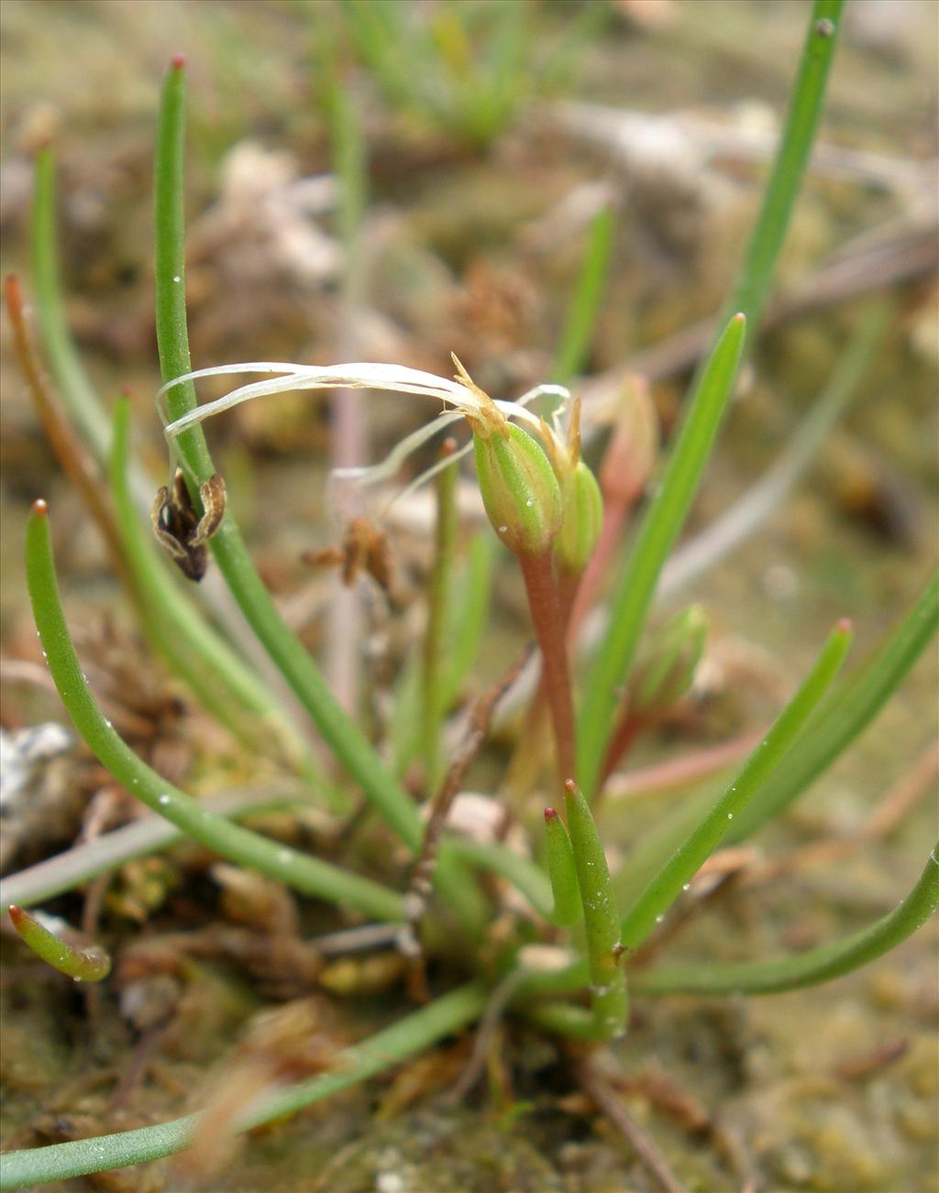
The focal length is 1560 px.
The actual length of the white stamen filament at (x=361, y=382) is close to 12 millimetres.
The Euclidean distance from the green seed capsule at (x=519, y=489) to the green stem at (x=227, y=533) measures 10 millimetres.
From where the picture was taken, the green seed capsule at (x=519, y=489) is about 49 millimetres away.
